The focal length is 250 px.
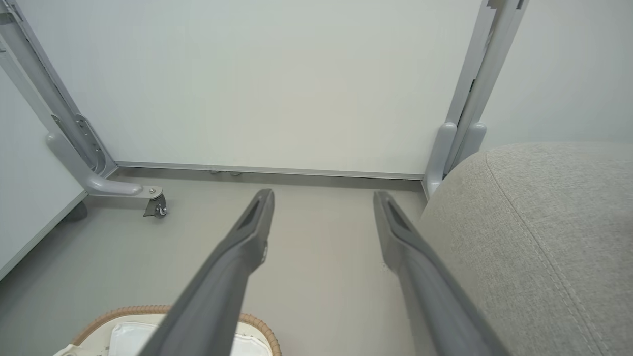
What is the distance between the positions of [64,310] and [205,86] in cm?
57.3

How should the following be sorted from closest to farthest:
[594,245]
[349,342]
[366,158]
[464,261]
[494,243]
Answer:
[594,245], [494,243], [464,261], [349,342], [366,158]

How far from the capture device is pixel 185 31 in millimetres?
504

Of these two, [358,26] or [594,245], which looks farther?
[358,26]

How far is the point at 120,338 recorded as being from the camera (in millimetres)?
353

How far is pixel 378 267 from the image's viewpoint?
55.9 cm

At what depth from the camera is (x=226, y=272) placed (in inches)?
2.71

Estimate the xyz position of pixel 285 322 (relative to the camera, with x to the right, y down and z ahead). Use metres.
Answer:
(-0.058, 0.277, 0.479)

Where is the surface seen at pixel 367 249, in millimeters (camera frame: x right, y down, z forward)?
(122, 170, 595)

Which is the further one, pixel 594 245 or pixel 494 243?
pixel 494 243

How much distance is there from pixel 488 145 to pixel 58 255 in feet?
3.666

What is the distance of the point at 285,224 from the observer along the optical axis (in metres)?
0.661

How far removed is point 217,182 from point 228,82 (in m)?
0.347

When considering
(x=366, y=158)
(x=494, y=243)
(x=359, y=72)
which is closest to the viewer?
(x=494, y=243)

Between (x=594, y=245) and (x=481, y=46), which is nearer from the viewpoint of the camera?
(x=594, y=245)

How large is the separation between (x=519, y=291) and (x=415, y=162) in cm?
47.3

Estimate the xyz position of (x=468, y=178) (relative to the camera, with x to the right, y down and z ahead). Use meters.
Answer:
(0.200, 0.001, 0.328)

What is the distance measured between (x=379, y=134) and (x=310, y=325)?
0.445m

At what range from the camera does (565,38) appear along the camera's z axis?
44.7 cm

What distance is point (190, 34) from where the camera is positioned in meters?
0.507

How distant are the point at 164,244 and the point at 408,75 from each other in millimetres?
698

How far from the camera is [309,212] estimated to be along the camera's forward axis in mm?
689

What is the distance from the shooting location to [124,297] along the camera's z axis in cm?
52.2
